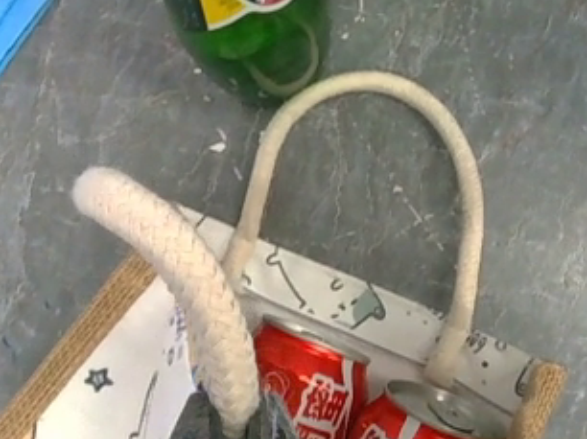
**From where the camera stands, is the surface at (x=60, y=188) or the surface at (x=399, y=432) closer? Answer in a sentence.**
Between the surface at (x=399, y=432) and the surface at (x=60, y=188), the nearer to the camera turns out to be the surface at (x=399, y=432).

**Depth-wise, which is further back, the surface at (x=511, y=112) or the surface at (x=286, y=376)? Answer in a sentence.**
Of the surface at (x=511, y=112) and the surface at (x=286, y=376), the camera is farther from the surface at (x=511, y=112).

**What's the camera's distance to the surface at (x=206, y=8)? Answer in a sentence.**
Seen from the camera, the surface at (x=206, y=8) lies at a depth of 11.2 inches.

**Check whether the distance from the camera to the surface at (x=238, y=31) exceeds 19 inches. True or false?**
false

